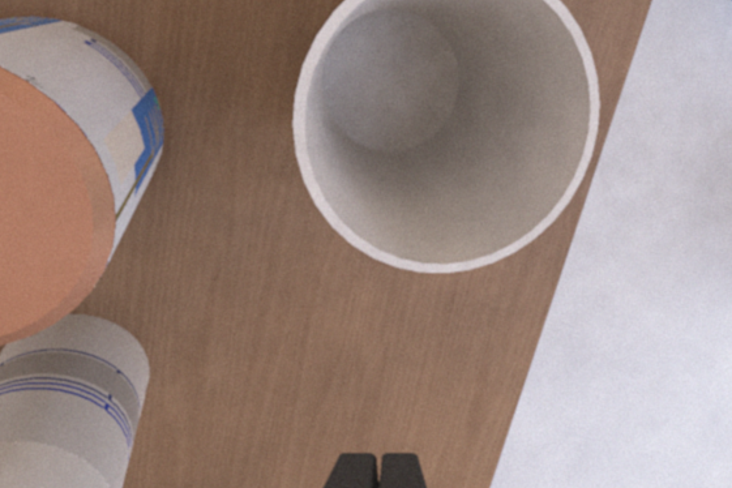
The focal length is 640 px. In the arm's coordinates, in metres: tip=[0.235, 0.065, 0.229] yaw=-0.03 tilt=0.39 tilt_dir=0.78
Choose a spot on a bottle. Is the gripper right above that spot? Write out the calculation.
Bottle: at (58, 452)
Where the gripper would land: (301, 179)
Error right in the image ≈ -0.083 m
Error up in the image ≈ -0.058 m
Image right, in the arm's axes = (cos(yaw), sin(yaw)) = (cos(-0.03), sin(-0.03)) = (1.000, -0.030)
Image up, in the arm's axes = (-sin(yaw), cos(yaw)) = (0.030, 1.000)
Move = error right × image right + error up × image up = -0.083 × (1.000, -0.030) + (-0.058) × (0.030, 1.000) = (-0.085, -0.056) m
New position = tip + move = (0.235, 0.065) + (-0.085, -0.056) = (0.150, 0.009) m
Length of the move = √((-0.085)² + (-0.056)²) = 0.102 m
Lined up (within 0.02 m)? 0.102 ≥ 0.02, so no
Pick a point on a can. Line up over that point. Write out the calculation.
Can: at (58, 166)
Where the gripper would land: (301, 179)
Error right in the image ≈ -0.059 m
Error up in the image ≈ 0.039 m
Image right, in the arm's axes = (cos(yaw), sin(yaw)) = (cos(-0.03), sin(-0.03)) = (1.000, -0.030)
Image up, in the arm's axes = (-sin(yaw), cos(yaw)) = (0.030, 1.000)
Move = error right × image right + error up × image up = -0.059 × (1.000, -0.030) + 0.039 × (0.030, 1.000) = (-0.058, 0.041) m
New position = tip + move = (0.235, 0.065) + (-0.058, 0.041) = (0.177, 0.106) m
Length of the move = √((-0.058)² + 0.041²) = 0.071 m
Already lined up (within 0.02 m)? 0.071 ≥ 0.02, so no
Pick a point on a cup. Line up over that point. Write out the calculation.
Cup: at (446, 114)
Where the gripper would land: (301, 179)
Error right in the image ≈ 0.064 m
Error up in the image ≈ 0.027 m
Image right, in the arm's axes = (cos(yaw), sin(yaw)) = (cos(-0.03), sin(-0.03)) = (1.000, -0.030)
Image up, in the arm's axes = (-sin(yaw), cos(yaw)) = (0.030, 1.000)
Move = error right × image right + error up × image up = 0.064 × (1.000, -0.030) + 0.027 × (0.030, 1.000) = (0.065, 0.025) m
New position = tip + move = (0.235, 0.065) + (0.065, 0.025) = (0.300, 0.090) m
Length of the move = √(0.065² + 0.025²) = 0.070 m
Already lined up (within 0.02 m)? 0.070 ≥ 0.02, so no
